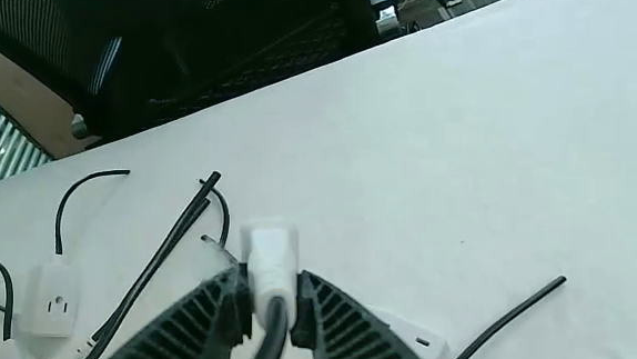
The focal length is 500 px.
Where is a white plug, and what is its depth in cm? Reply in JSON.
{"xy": [53, 302], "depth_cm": 33.7}
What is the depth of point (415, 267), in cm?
29.0
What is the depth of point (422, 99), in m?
0.38
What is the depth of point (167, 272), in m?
0.35
